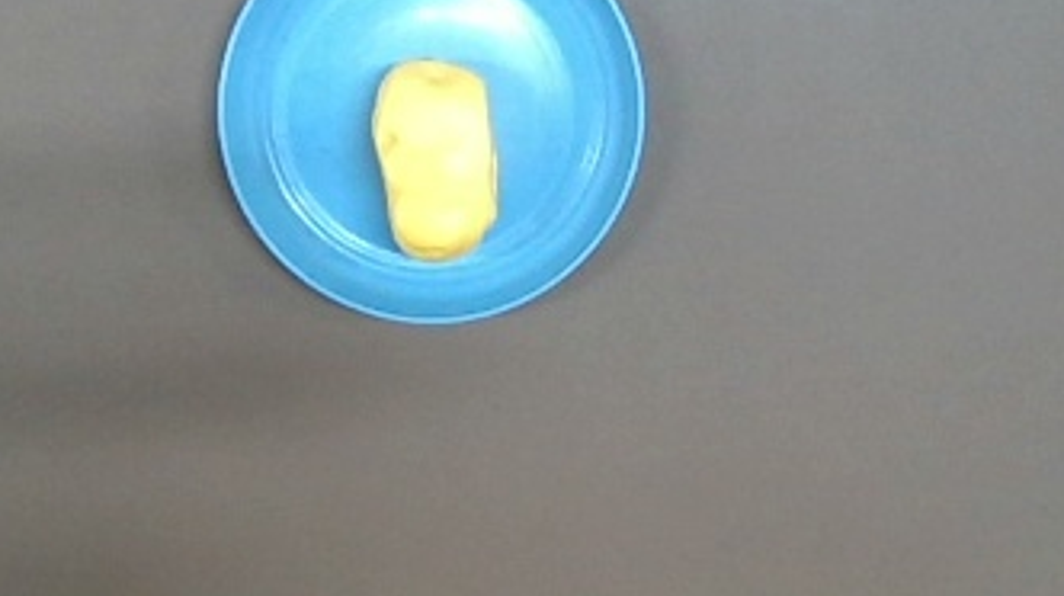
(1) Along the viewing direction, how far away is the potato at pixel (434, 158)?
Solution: Looking through the camera, the potato at pixel (434, 158) is about 0.547 meters away.
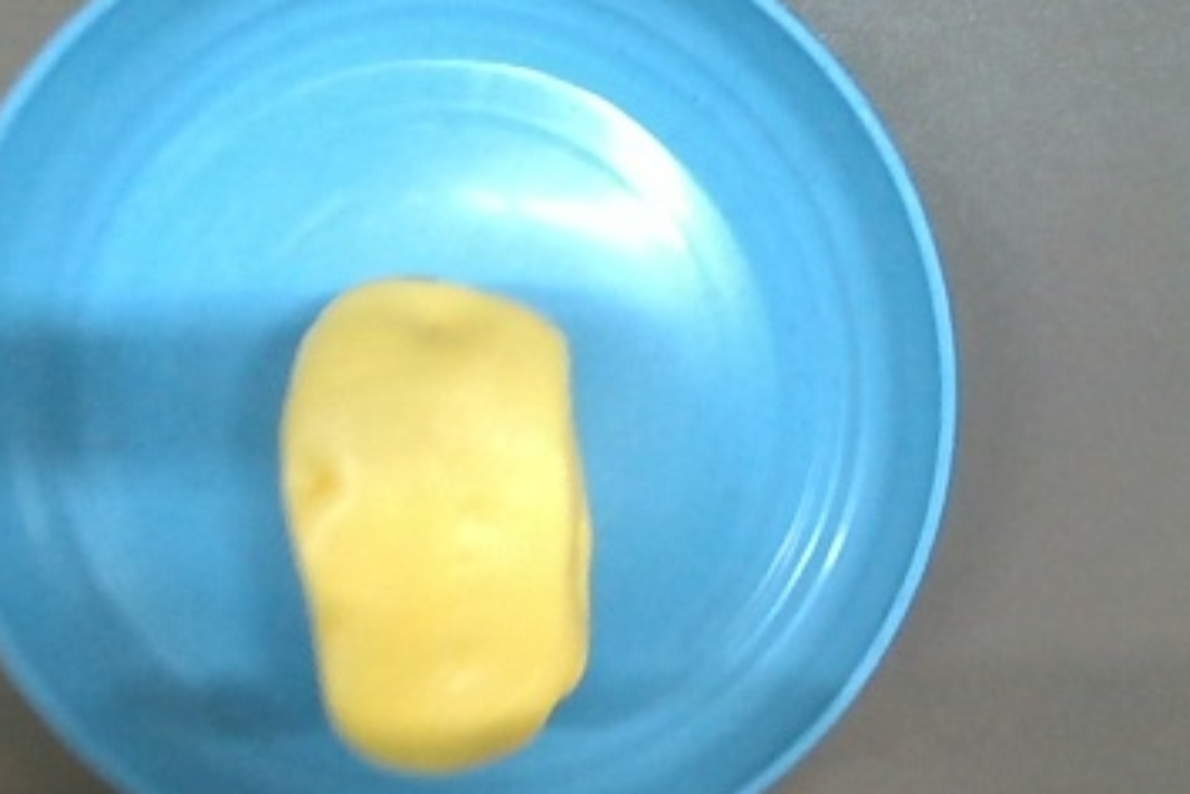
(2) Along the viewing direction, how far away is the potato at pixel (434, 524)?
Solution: Looking through the camera, the potato at pixel (434, 524) is about 0.221 meters away.
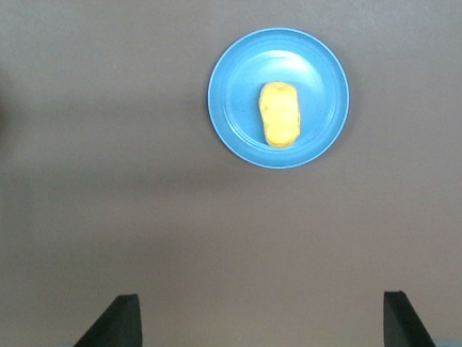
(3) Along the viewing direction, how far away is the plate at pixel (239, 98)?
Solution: Looking through the camera, the plate at pixel (239, 98) is about 0.593 meters away.
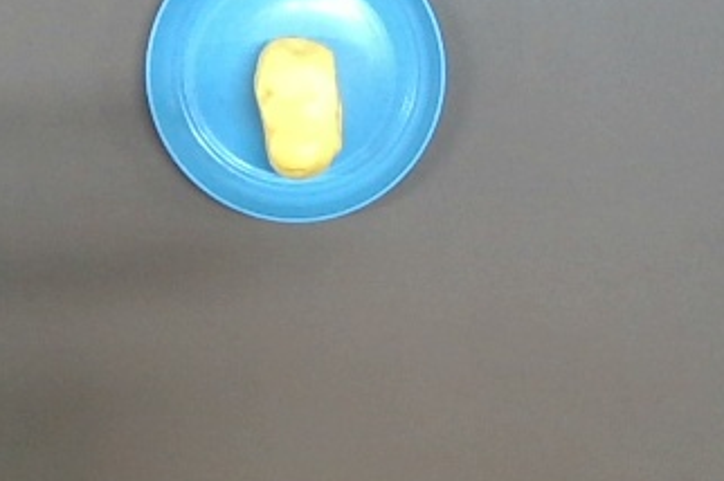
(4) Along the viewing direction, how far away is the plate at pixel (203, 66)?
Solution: Looking through the camera, the plate at pixel (203, 66) is about 0.586 meters away.
